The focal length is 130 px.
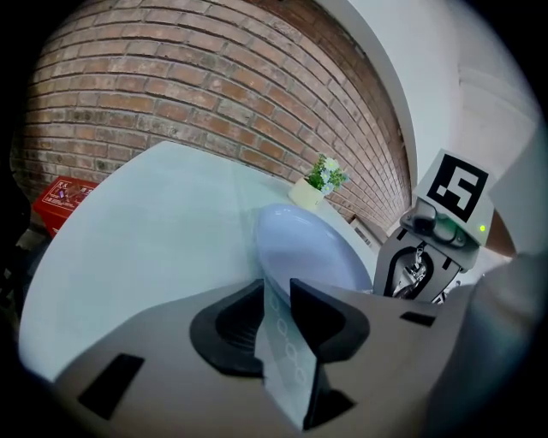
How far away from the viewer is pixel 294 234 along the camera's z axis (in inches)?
9.67

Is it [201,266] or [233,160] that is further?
[233,160]

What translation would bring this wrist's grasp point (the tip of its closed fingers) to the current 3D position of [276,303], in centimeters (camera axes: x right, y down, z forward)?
(-0.7, 4.0, 1.7)

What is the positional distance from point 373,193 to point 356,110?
0.745m

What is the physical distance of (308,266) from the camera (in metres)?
0.200

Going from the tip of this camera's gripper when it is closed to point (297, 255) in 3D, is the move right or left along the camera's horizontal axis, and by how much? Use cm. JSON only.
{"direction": "right", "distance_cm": 3.0}

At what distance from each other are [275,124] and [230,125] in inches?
6.03

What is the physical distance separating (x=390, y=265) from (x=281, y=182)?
0.455 meters

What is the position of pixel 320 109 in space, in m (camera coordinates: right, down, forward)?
(0.178, -0.422, 0.399)

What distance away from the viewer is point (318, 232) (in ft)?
0.974

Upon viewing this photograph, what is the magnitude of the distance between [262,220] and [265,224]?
1.3 cm

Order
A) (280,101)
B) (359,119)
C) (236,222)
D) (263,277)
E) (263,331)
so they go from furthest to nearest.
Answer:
(359,119) > (280,101) > (236,222) > (263,277) > (263,331)

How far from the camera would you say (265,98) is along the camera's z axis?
0.327 meters

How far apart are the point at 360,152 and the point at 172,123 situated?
2.830ft

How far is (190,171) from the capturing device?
0.242 m

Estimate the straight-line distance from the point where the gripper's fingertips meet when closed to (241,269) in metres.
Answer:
0.056

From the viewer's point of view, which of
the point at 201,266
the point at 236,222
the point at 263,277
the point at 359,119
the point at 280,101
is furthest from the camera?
the point at 359,119

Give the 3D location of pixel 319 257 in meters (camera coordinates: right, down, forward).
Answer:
(0.085, 0.074, 0.233)

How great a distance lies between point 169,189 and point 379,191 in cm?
136.1

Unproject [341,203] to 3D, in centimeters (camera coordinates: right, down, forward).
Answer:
(46.4, -10.5, 84.2)

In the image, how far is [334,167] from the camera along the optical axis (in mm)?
294

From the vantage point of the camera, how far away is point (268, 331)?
0.099 m

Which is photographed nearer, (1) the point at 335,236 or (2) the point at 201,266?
(2) the point at 201,266

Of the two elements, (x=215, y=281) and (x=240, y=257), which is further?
(x=240, y=257)

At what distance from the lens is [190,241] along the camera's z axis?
133mm

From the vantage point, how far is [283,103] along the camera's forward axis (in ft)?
1.157

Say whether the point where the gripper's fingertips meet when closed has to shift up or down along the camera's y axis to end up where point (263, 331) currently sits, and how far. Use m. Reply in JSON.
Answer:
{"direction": "down", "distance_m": 0.053}
